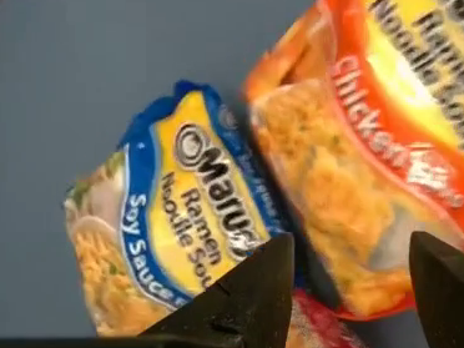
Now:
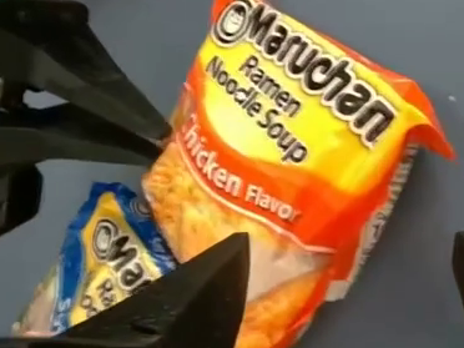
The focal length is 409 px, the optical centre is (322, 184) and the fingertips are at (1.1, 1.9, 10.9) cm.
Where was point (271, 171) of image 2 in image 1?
[446, 155]
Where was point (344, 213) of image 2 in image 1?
out of view
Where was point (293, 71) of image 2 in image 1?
out of view
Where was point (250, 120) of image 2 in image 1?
[424, 88]
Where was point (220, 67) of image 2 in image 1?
[391, 11]
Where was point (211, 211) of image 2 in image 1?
[359, 170]
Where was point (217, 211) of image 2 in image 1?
[368, 173]
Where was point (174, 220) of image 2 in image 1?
[296, 158]
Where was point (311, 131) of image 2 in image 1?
out of view
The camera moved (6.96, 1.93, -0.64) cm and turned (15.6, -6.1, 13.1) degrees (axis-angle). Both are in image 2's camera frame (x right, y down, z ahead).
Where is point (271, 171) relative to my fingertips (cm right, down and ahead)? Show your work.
Match in image 1: (446, 155)
Lens distortion: small
With the camera's turn undone = (446, 155) rotated by (-15.6, 6.1, -13.1) degrees = (499, 233)
Shift in x = 499 - 271 = 228 px
Pixels from centre = 499 - 322 = 177 px
Depth = (focal length · move right - pixels from centre · move ahead) / shift = (409 · 6.96 - 177 · (-0.64)) / 228 = (2846.64 - (-113.28)) / 228 = 2959.92 / 228 = 13.0 cm
Right of the camera = (x - centre x) · depth / focal length = (271 - 322) · 13.0 / 409 = -1.6 cm
Down from the camera = (y - centre y) · depth / focal length = (171 - 184) · 13.0 / 409 = -0.4 cm
Offset = (right, down, depth) - fingertips = (-1.6, -0.4, 13.0) - (1.1, 1.9, 10.9) = (-2.7, -2.3, 2.1) cm
If I closed now, would that point be between the fingertips? no
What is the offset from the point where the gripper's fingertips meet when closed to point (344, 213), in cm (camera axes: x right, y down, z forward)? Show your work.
Match in image 1: out of view, so can't triangulate
Estimated depth ≈ 12.4 cm
Right of the camera = (x - centre x) · depth / focal length = (344 - 322) · 12.4 / 409 = 0.7 cm
Down from the camera = (y - centre y) · depth / focal length = (213 - 184) · 12.4 / 409 = 0.9 cm
Offset = (right, down, depth) - fingertips = (0.7, 0.9, 12.4) - (1.1, 1.9, 10.9) = (-0.4, -1.0, 1.5) cm
If I closed now, would that point be between the fingertips? no
